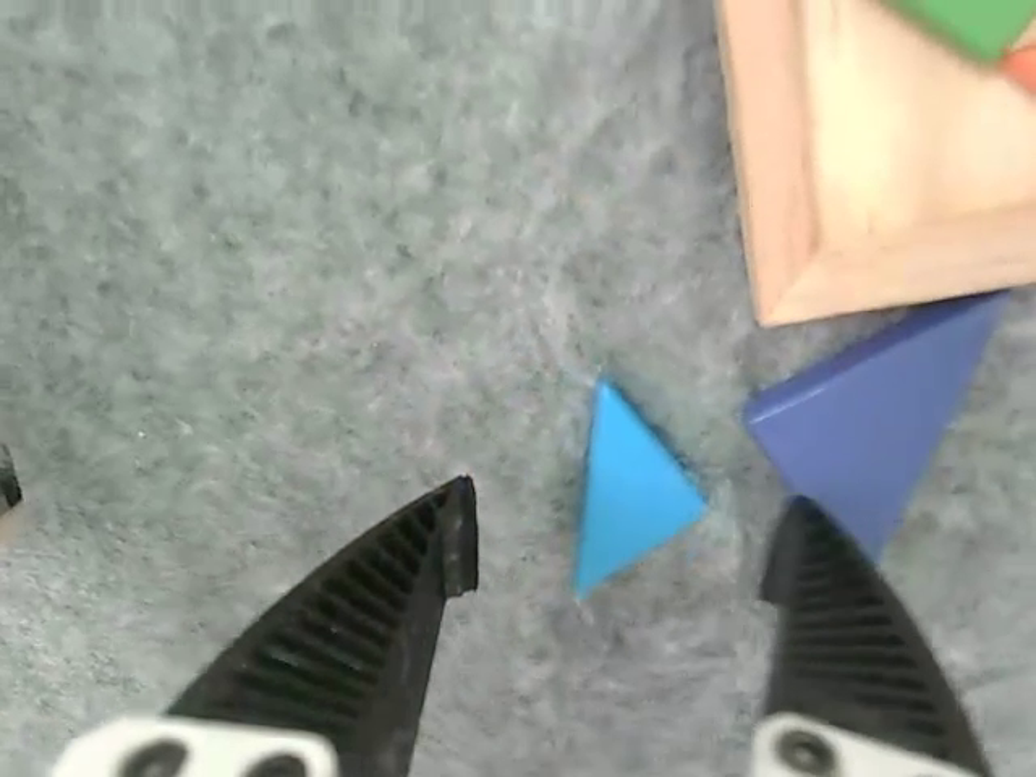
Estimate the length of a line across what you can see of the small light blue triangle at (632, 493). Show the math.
Real size ≈ 2.4 cm
Endpoints: (585, 488), (704, 501)
Size in the image = √((704 - 585)² + (501 - 488)²) = 120 px
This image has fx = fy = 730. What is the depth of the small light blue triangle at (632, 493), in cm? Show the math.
Depth = focal length × real size / size in the image = 730 × 2.4 / 120 = 14.6 cm
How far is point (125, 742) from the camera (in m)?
0.072
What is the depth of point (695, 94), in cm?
12.2
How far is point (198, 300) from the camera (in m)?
0.146
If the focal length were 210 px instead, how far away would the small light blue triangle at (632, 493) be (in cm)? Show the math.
Depth = focal length × real size / size in the image = 210 × 2.4 / 120 = 4.2 cm
